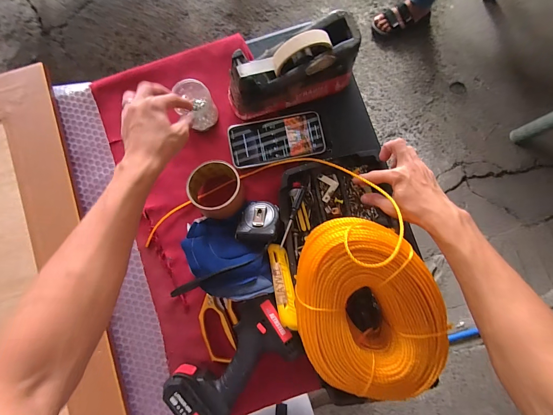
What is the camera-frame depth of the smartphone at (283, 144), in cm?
49.2
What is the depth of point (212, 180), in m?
0.442
